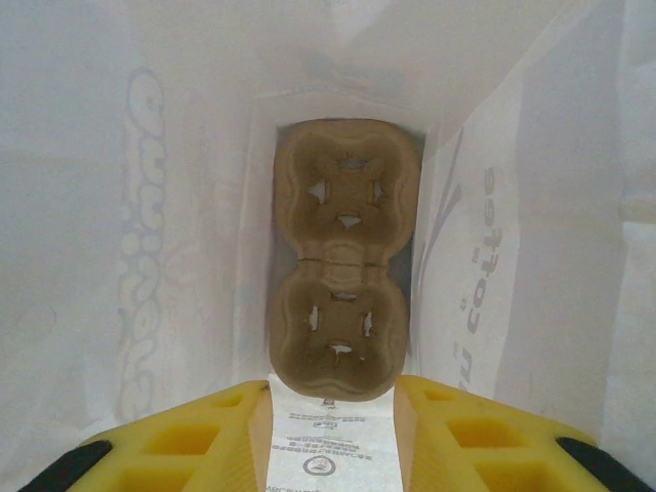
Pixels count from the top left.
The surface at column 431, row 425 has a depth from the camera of 67 mm.
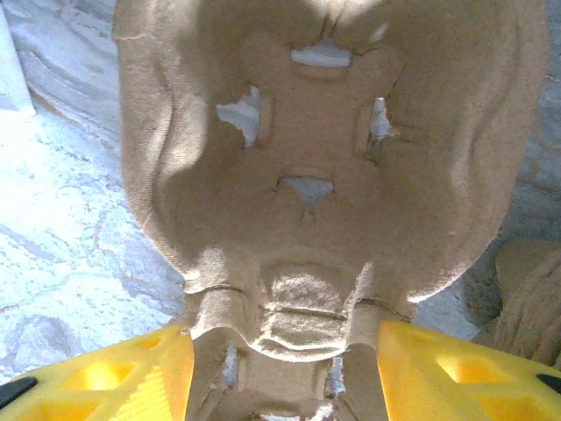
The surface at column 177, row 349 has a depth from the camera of 81 mm.
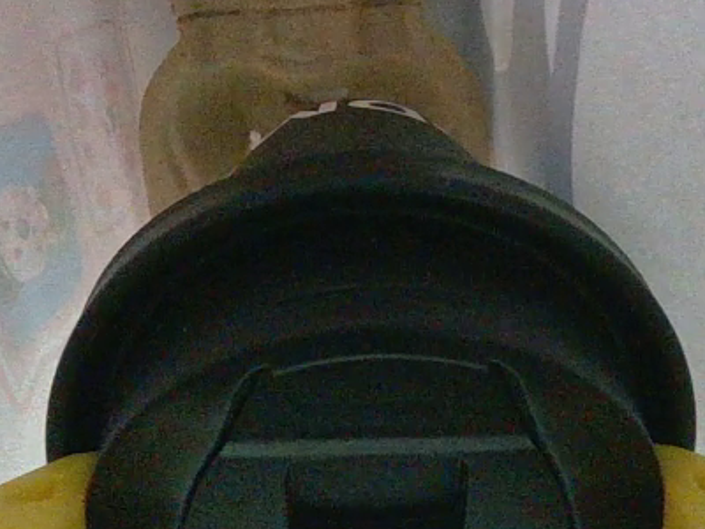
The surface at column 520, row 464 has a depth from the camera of 73 mm.
